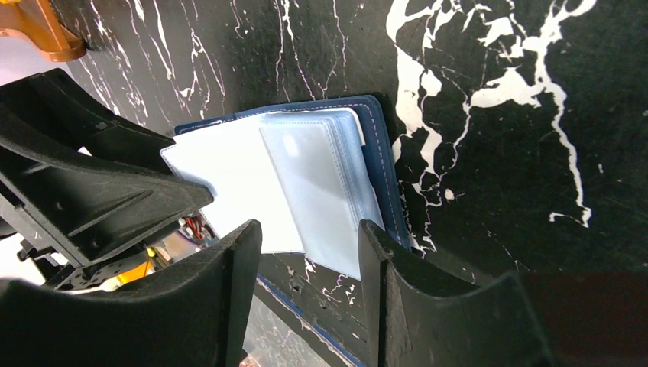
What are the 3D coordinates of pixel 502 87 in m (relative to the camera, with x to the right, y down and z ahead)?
(0.052, -0.029, 0.096)

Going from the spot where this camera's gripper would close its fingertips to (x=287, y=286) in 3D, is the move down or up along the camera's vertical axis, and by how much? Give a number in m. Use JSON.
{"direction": "down", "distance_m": 0.077}

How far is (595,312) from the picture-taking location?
0.031m

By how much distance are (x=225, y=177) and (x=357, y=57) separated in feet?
0.373

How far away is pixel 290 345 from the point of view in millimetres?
414

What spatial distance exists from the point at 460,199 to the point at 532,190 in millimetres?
26

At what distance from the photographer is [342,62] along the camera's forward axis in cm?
13.2

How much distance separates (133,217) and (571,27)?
22.5 cm

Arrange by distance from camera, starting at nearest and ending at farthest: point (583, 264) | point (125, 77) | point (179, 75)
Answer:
point (583, 264) < point (179, 75) < point (125, 77)

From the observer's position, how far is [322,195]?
0.544ft

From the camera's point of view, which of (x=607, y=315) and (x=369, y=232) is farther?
(x=369, y=232)

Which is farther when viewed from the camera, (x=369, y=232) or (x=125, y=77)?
(x=125, y=77)

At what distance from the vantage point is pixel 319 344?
12.93 inches

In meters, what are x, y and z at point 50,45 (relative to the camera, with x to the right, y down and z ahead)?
(-0.301, -0.156, 0.361)

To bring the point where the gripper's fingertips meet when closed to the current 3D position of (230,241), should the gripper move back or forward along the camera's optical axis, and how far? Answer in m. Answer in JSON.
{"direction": "back", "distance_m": 0.037}

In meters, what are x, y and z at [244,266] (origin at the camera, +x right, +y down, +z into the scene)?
(-0.028, 0.028, 0.115)

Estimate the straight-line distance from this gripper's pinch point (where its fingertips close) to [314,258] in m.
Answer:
0.063

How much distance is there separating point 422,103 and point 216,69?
13.8cm

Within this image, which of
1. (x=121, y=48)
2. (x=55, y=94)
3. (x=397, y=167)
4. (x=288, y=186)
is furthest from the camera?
(x=121, y=48)

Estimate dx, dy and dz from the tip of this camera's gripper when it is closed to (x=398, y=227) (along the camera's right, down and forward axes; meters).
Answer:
(0.042, 0.001, 0.002)

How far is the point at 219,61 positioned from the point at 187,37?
3.3cm

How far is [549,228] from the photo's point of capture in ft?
0.353

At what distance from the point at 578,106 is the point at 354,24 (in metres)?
0.075

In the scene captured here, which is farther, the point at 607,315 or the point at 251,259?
the point at 251,259

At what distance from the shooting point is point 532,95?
9.2cm

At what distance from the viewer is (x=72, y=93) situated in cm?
20.9

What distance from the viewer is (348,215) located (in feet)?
0.524
